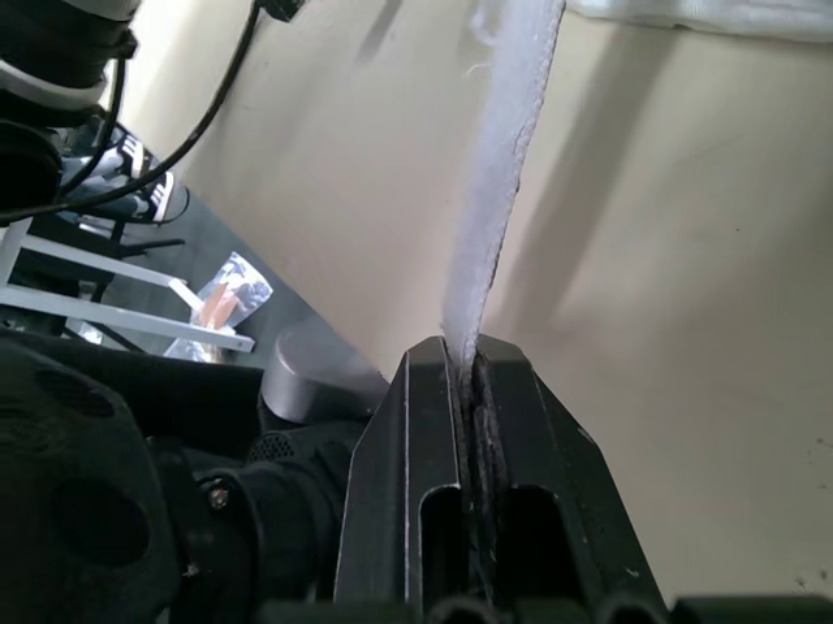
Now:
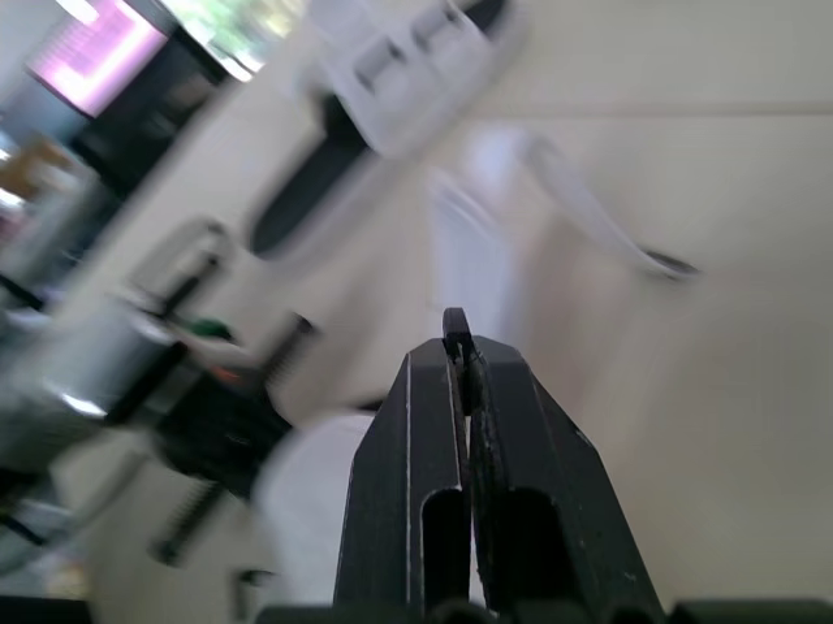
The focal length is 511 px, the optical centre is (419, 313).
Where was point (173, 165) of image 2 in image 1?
out of view
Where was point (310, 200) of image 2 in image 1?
out of view
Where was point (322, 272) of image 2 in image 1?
out of view
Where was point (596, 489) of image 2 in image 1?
on the gripper
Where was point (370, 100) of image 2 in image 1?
out of view
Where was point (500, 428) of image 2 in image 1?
on the gripper
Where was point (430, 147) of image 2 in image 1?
out of view
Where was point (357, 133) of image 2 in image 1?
out of view
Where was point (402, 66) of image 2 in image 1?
out of view
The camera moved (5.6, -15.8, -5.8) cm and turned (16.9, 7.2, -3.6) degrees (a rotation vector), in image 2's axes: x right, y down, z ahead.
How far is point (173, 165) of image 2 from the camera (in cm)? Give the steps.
In image 1: out of view, so can't triangulate
Depth by eye: about 68.0 cm
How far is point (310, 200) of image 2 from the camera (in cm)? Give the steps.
In image 1: out of view, so can't triangulate
Depth by eye: about 36.1 cm
